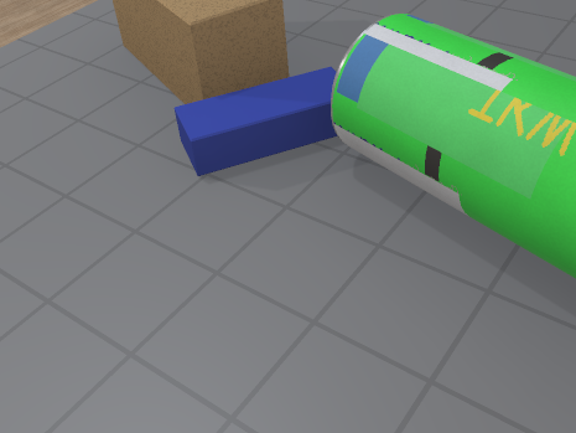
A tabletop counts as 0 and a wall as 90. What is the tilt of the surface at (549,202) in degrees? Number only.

72

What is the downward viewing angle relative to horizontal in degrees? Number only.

41

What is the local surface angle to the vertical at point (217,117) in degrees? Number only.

90

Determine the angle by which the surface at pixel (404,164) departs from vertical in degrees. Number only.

14

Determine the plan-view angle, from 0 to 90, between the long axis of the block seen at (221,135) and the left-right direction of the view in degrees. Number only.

21

